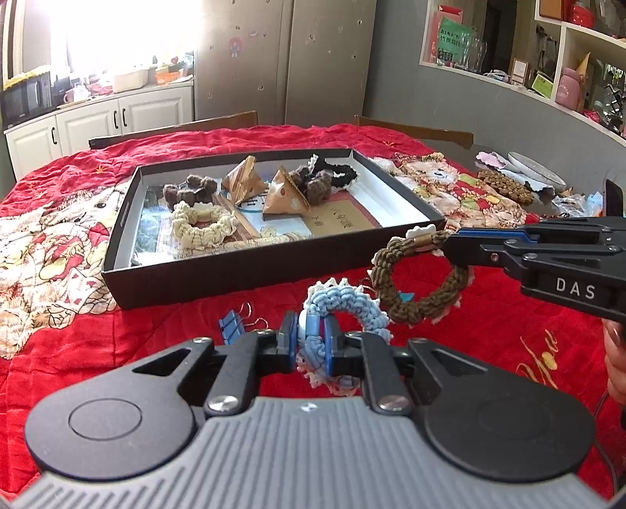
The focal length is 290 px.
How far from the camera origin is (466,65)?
958mm

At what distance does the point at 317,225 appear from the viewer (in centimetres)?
31.1

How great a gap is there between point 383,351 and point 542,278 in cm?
9.0

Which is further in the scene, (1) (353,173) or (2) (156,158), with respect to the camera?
(2) (156,158)

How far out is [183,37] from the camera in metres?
1.462

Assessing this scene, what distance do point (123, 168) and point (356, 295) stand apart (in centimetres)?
44.8

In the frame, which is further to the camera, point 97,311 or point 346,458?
point 97,311

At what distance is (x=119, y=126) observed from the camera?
1.337 meters

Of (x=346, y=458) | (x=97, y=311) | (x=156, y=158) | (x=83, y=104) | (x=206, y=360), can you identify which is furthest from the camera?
(x=83, y=104)

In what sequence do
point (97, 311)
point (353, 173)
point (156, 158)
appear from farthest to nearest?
point (156, 158) > point (353, 173) > point (97, 311)

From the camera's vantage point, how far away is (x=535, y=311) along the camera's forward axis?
0.764 feet

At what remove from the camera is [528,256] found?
0.114 meters

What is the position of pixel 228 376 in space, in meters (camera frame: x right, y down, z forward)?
(-0.022, 0.035, 0.072)

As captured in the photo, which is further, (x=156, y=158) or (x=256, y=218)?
(x=156, y=158)

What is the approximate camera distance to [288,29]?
3.621 feet

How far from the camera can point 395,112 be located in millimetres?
1370

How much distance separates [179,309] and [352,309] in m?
0.135

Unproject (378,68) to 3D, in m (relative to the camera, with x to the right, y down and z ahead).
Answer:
(0.386, -1.014, 1.377)

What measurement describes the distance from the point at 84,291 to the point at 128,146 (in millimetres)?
411

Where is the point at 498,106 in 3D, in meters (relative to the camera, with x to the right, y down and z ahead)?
(0.706, -0.534, 0.825)

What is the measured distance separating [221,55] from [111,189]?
3.564ft

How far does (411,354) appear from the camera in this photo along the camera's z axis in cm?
8.7

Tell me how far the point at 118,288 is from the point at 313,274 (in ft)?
0.530
